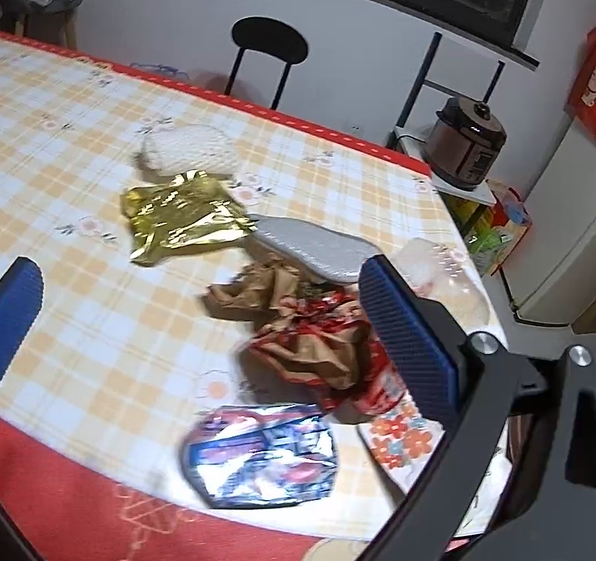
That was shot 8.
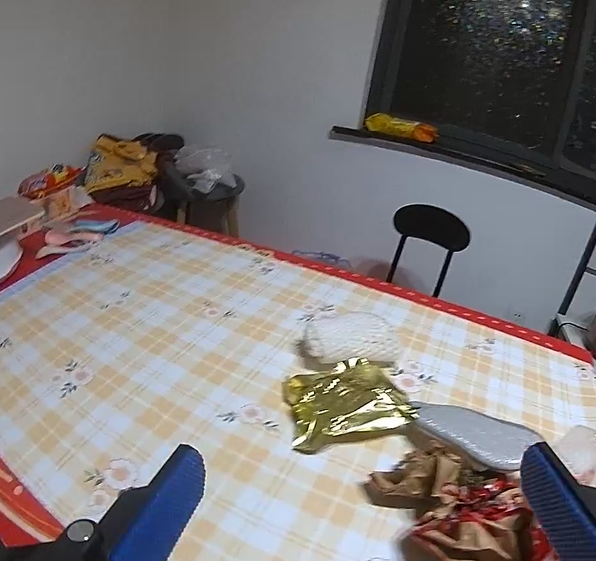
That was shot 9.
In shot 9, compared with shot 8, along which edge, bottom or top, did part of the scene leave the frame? Bottom
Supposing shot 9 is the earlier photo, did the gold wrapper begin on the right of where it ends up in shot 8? Yes
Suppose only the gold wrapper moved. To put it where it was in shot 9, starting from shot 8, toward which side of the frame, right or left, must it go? Right
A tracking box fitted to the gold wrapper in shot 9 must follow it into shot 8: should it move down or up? Up
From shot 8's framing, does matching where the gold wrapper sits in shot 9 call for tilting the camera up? Yes
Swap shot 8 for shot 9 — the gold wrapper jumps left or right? Right
